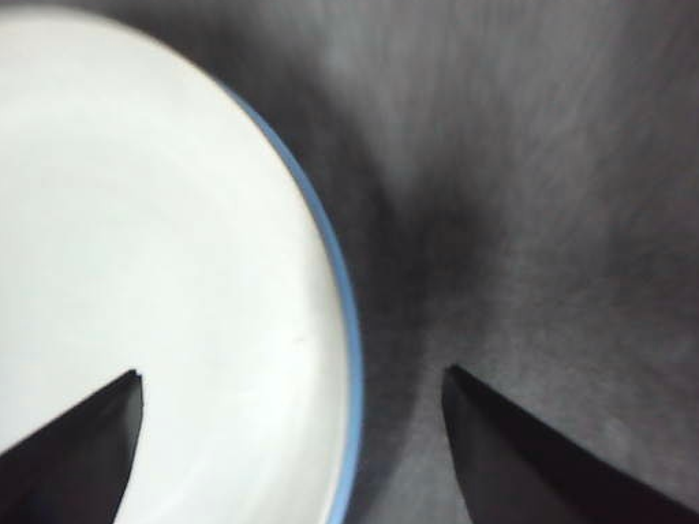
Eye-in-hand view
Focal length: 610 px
**Report the distance the white plate at (49, 257) lies ahead of the fingertips along the gripper's heading.**
about 0.090m

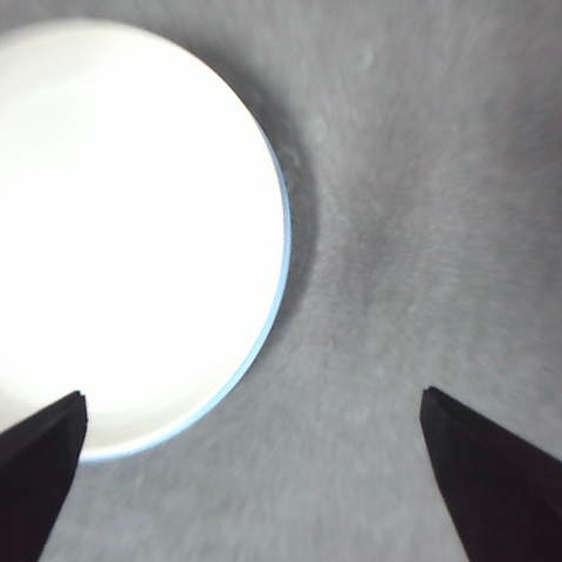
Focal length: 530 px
**Report the distance the white plate at (75, 228) lies ahead of the fingertips along the gripper's heading.**
about 0.162m

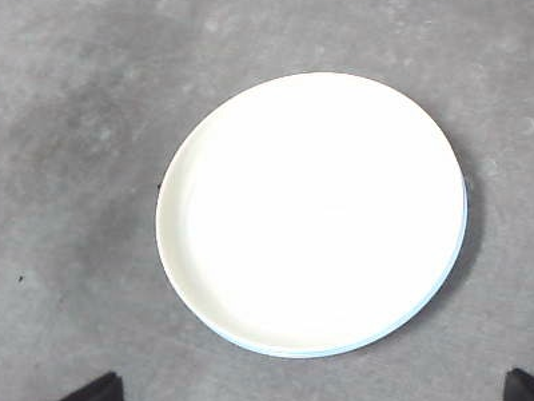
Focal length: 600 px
**Report the distance the white plate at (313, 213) lies ahead of the fingertips along the gripper's heading.**
about 0.293m

